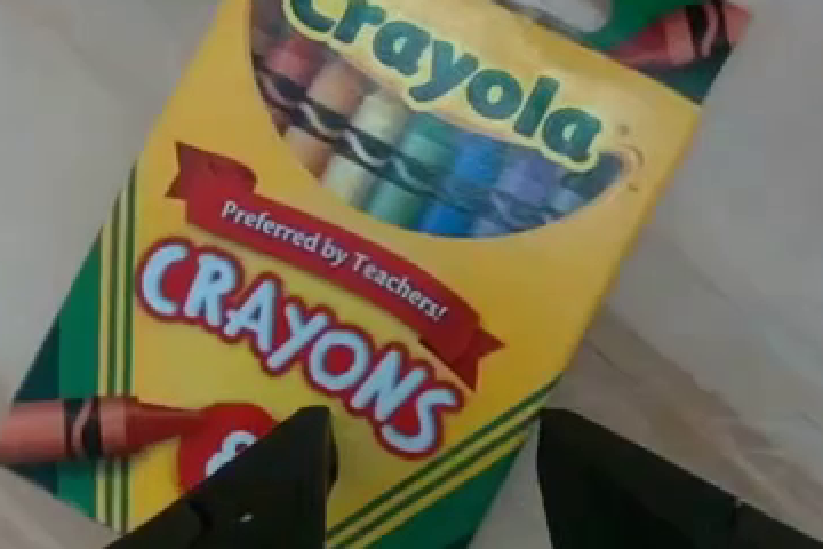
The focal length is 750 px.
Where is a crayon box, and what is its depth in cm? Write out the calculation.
Position in the image: (417, 145)
Edge pixels: (157, 128), (571, 351)
Size in pixels = sqrt((571 - 157)^2 + (351 - 128)^2) = 470 px
True size: about 6.6 cm
Depth = focal length * true size / size in pixels = 750 * 6.6 / 470 = 10.5 cm
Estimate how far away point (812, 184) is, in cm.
11.0
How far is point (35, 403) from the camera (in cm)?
10.7
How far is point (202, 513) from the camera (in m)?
0.071
